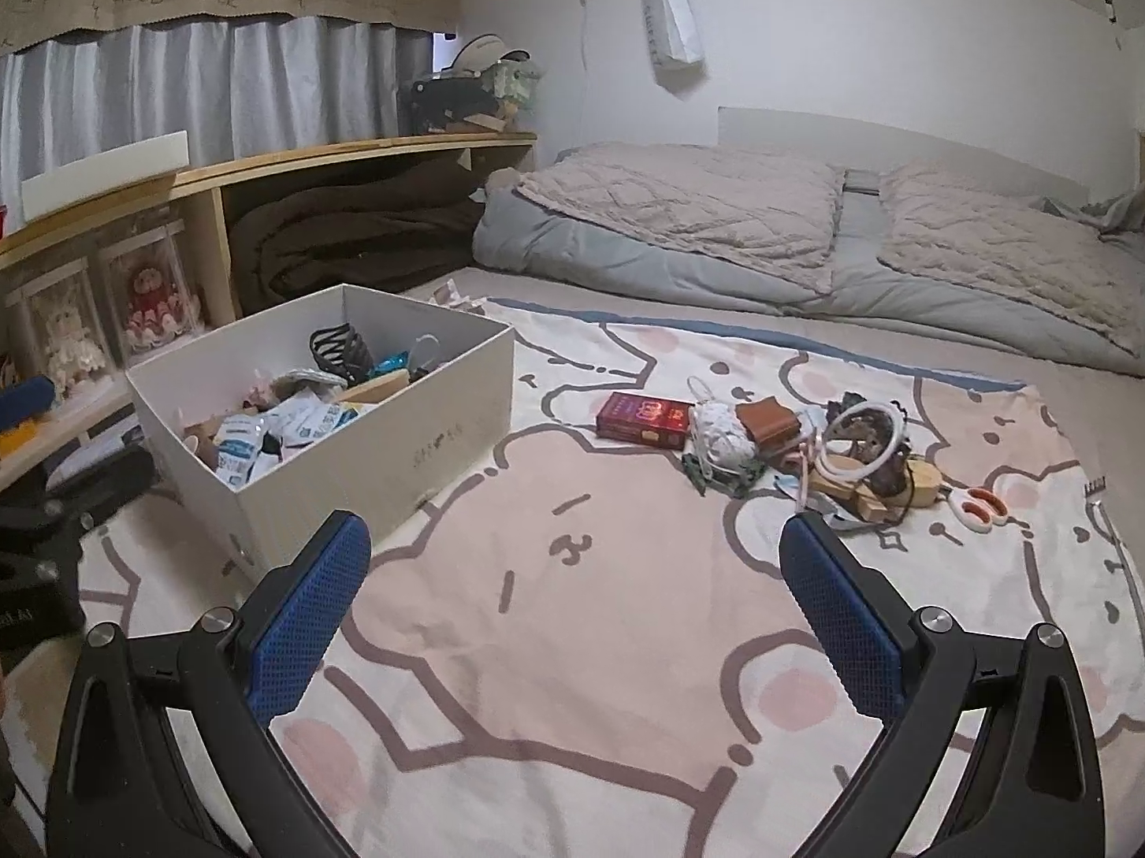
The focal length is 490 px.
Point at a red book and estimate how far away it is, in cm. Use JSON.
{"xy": [644, 419], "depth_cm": 45.7}
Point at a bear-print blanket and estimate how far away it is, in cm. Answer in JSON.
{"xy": [574, 622], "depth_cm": 27.1}
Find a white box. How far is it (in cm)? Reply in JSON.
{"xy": [384, 457], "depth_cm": 32.9}
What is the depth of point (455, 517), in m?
0.357
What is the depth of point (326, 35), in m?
0.904
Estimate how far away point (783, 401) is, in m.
0.513
